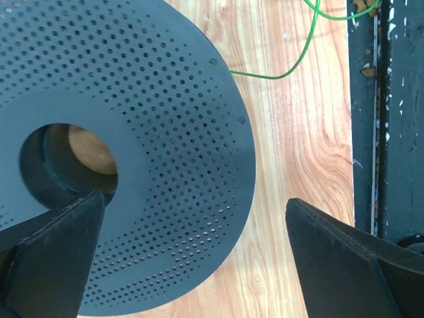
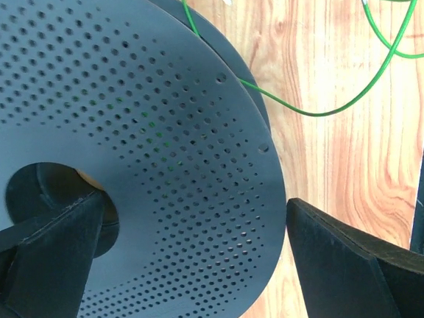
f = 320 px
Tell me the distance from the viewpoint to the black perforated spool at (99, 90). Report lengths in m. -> 0.118 metres from the camera.
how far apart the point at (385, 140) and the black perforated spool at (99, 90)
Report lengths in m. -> About 0.155 metres.
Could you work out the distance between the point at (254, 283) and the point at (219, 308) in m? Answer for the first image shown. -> approx 0.041 metres
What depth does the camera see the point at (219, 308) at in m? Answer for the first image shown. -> Around 0.281 metres.
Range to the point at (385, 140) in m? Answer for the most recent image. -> About 0.183 metres from the camera.
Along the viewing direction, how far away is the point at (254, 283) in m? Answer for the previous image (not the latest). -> The depth is 0.271 metres.
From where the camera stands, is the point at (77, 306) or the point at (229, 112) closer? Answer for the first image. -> Looks like the point at (77, 306).
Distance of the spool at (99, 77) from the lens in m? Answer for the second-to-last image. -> About 0.148 metres.
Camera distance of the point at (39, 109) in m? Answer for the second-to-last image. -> Its depth is about 0.154 metres.
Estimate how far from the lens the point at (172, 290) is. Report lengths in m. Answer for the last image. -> Looks like 0.151 metres.
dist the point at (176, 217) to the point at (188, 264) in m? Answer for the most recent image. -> That's roughly 0.026 metres.
